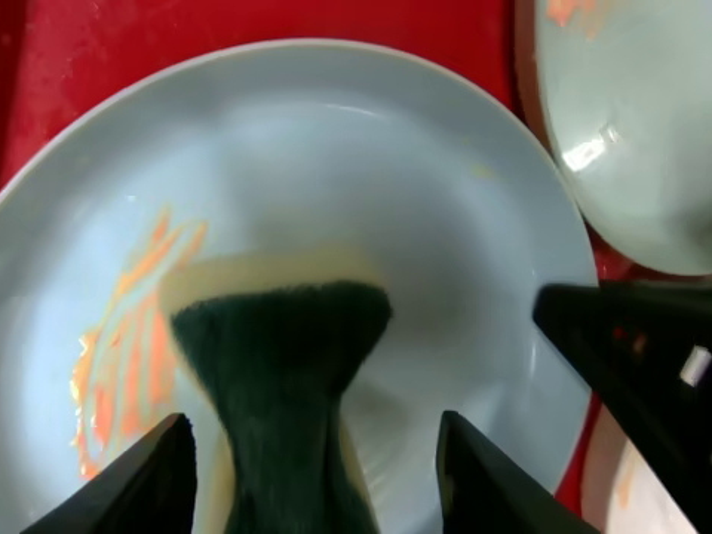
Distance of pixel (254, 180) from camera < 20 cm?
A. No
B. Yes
B

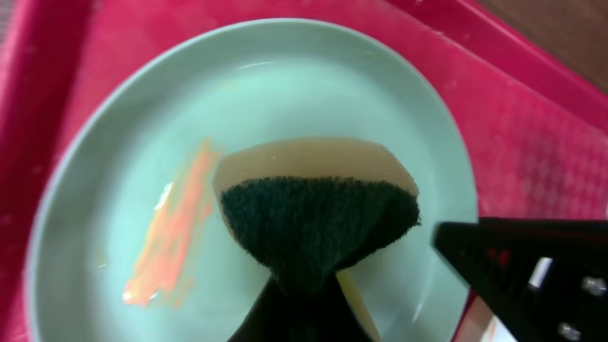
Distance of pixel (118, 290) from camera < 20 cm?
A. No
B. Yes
B

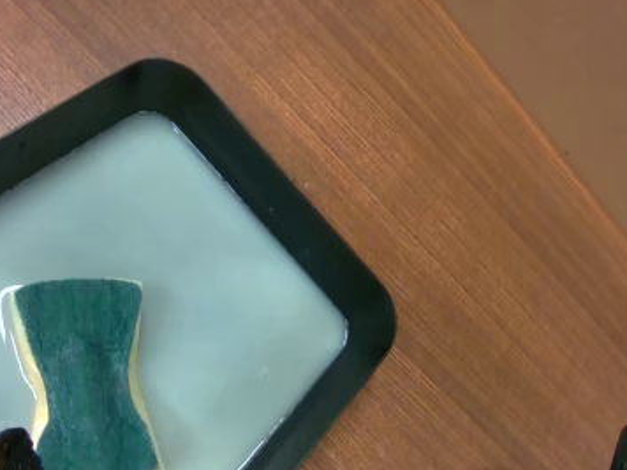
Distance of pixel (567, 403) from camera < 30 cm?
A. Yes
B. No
B

